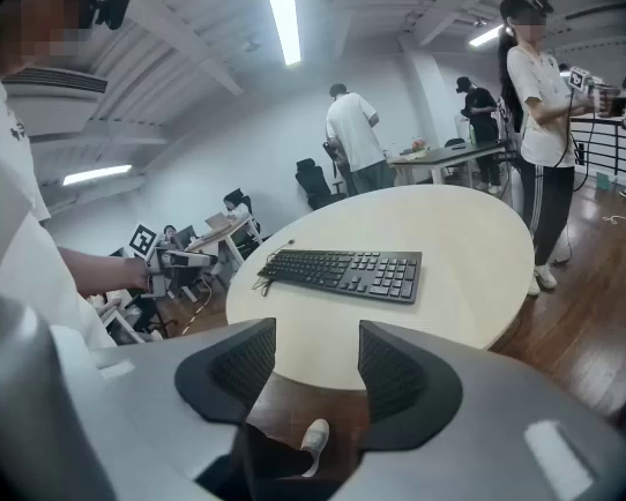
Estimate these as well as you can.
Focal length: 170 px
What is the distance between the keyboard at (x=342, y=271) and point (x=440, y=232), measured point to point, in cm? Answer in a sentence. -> The vector from the keyboard at (x=342, y=271) to point (x=440, y=232) has a length of 26.9 cm.
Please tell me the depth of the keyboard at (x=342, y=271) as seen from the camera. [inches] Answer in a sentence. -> From where the picture was taken, the keyboard at (x=342, y=271) is about 14.7 in away.
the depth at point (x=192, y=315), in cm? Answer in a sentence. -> Point (x=192, y=315) is at a depth of 176.7 cm.
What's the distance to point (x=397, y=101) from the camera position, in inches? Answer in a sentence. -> Point (x=397, y=101) has a depth from the camera of 87.9 in.
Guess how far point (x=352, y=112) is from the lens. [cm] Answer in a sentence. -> The depth of point (x=352, y=112) is 130.5 cm.
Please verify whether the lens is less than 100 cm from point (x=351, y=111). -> no
